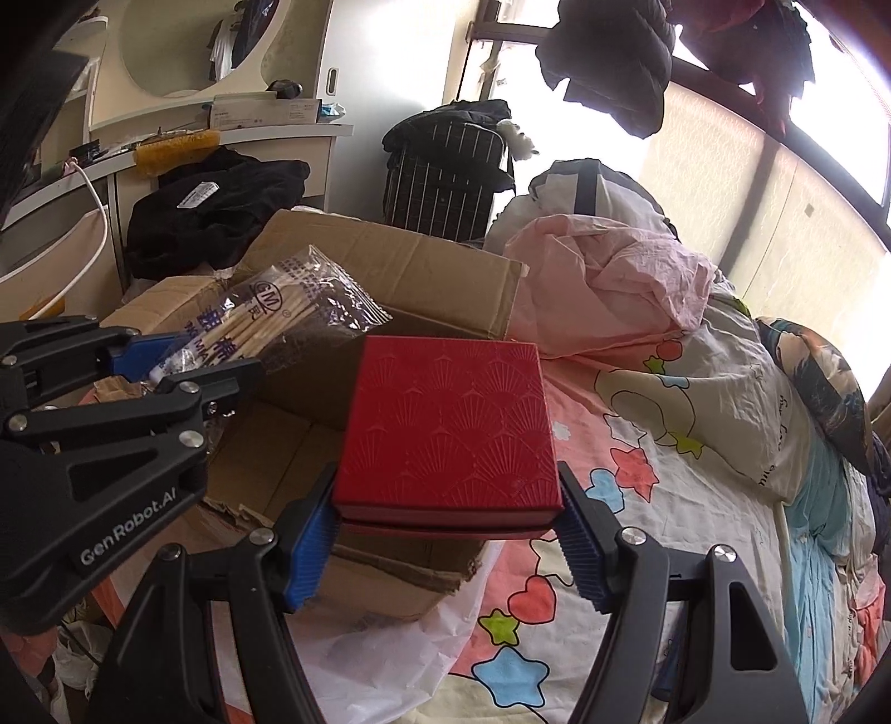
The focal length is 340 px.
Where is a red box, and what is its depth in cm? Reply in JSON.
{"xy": [446, 446], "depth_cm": 10.0}
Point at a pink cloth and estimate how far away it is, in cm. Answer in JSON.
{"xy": [605, 285], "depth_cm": 45.7}
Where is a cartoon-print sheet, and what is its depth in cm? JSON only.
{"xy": [672, 476], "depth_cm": 37.9}
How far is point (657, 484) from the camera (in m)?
0.367
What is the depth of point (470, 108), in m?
0.838
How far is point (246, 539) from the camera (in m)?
0.069
